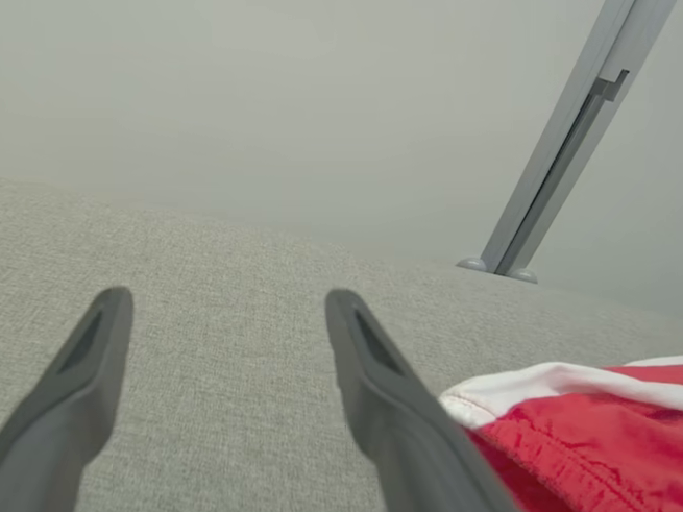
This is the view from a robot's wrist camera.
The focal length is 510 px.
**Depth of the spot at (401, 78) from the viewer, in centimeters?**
60.7 centimeters

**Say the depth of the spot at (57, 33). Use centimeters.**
55.9 centimeters

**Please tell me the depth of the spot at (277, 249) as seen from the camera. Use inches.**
13.9 inches

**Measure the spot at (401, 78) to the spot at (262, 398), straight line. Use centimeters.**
48.0 centimeters

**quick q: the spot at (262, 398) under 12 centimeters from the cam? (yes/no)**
No

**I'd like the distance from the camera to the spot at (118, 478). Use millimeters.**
168 millimeters

